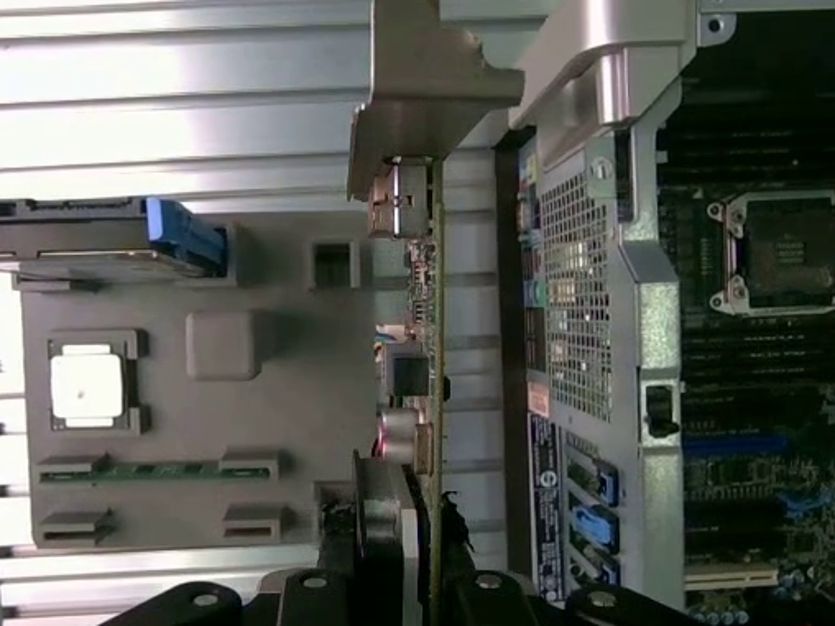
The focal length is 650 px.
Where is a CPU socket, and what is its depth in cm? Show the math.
Location: (791, 242)
Edges: (785, 193), (790, 314)
Apparent size = √((790 - 785)² + (314 - 193)²) = 121 px
Real size ≈ 7.4 cm
Depth = focal length × real size / apparent size = 650 × 7.4 / 121 = 39.8 cm
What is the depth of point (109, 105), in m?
0.404
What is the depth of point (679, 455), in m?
0.245
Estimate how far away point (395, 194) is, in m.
0.133
